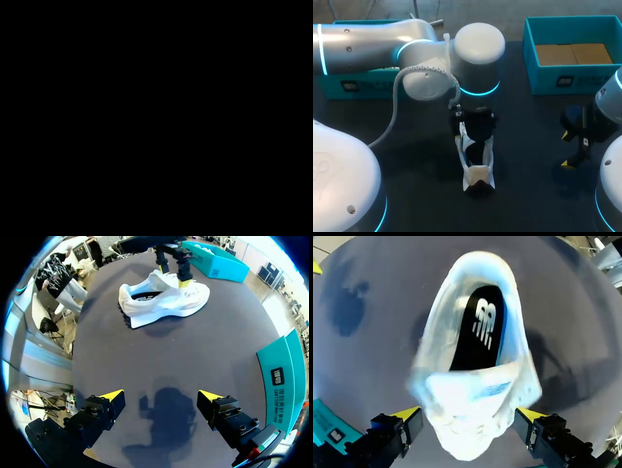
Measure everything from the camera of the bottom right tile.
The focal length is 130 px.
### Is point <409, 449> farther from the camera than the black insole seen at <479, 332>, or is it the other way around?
Point <409, 449>, by depth.

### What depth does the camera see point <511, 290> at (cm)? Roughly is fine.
It's roughly 10 centimeters from the lens.

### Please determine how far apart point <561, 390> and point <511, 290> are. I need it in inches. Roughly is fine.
Around 9 inches, point to point.

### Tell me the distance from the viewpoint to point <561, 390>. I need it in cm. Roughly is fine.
Maybe 20 centimeters.

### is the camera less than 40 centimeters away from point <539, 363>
Yes.

